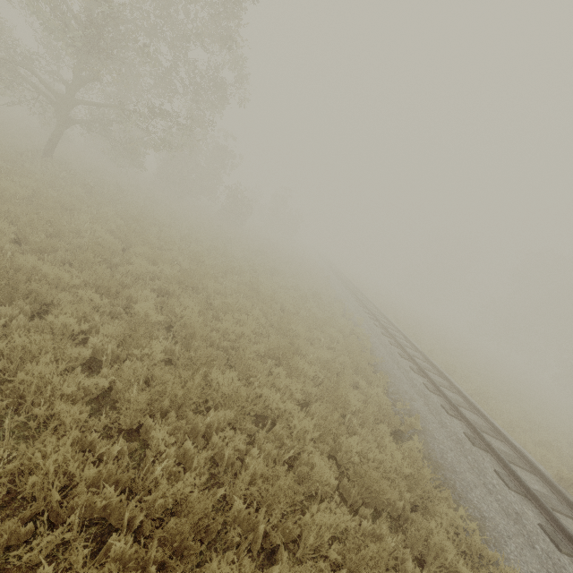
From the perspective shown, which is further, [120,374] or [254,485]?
[120,374]

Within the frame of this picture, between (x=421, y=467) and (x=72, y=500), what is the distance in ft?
19.0

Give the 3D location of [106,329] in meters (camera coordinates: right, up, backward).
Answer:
(-3.24, -0.78, -5.14)

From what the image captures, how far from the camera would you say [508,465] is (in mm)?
6895

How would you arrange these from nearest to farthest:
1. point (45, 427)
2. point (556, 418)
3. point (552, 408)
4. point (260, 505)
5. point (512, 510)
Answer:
1. point (45, 427)
2. point (260, 505)
3. point (512, 510)
4. point (556, 418)
5. point (552, 408)

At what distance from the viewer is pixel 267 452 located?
14.6ft

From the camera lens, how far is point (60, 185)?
1141 centimetres

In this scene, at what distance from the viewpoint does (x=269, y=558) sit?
335cm

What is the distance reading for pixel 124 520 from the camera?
2.76 meters

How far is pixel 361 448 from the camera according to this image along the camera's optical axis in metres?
5.59

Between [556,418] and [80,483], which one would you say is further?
[556,418]

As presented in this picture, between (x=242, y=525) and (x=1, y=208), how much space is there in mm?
8656

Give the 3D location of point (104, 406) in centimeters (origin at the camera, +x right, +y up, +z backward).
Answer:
(-258, -171, -406)

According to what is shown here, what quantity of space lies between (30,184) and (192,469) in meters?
10.6

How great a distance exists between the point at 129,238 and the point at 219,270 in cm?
343

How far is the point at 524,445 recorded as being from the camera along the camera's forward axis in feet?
34.1

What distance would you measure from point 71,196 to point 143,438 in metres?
10.6

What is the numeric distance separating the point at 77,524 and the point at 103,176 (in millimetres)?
18211

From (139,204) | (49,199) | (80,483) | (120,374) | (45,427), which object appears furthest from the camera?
(139,204)

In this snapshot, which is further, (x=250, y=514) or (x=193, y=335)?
(x=193, y=335)

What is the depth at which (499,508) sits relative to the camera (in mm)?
5688
